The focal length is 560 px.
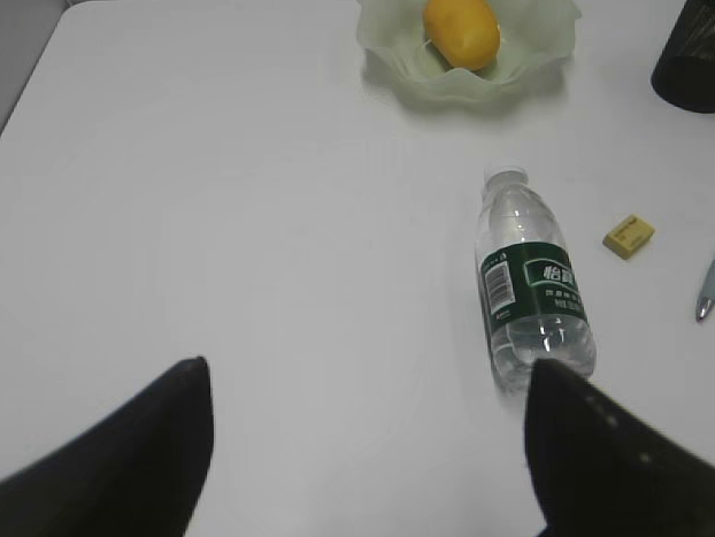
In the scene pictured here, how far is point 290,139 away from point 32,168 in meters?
0.223

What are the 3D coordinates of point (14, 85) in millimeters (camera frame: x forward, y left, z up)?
(540, 329, 176)

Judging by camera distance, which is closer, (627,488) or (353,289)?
(627,488)

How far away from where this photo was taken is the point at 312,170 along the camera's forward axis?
487 millimetres

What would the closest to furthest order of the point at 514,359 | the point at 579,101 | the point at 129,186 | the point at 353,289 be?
the point at 514,359 < the point at 353,289 < the point at 129,186 < the point at 579,101

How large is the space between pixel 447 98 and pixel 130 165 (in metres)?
0.294

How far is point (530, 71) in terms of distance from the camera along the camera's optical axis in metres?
0.547

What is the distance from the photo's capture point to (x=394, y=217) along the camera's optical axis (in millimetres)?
455

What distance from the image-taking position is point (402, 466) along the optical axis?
34.3 cm

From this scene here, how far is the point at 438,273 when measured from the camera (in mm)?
424

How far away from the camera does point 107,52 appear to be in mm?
588

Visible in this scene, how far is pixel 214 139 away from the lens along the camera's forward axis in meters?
0.510

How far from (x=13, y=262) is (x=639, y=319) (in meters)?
0.461

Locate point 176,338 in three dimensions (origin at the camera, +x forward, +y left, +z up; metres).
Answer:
(0.393, 0.125, -0.048)

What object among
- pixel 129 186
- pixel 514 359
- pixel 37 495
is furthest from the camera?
pixel 129 186

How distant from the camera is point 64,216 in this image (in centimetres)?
45.8

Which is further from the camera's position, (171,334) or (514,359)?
(171,334)

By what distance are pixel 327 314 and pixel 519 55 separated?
1.171 feet

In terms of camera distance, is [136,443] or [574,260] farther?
[574,260]

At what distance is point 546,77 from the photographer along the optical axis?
22.01 inches

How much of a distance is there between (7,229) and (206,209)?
0.155 m

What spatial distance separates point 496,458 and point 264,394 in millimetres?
148

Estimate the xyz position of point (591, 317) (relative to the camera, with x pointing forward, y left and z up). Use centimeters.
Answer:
(40.1, -16.4, -3.4)
